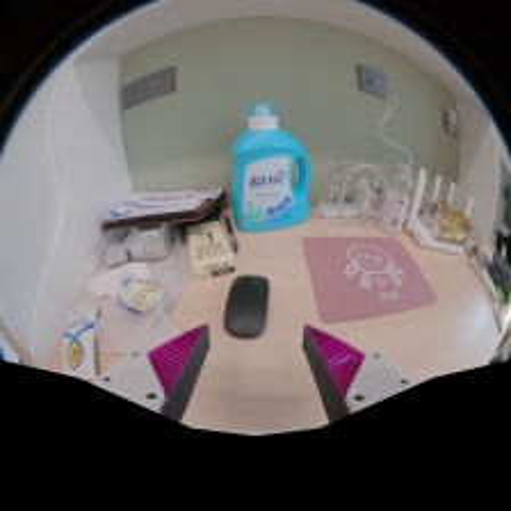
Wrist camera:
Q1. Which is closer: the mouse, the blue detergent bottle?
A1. The mouse

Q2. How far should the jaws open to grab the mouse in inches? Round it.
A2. 2 inches

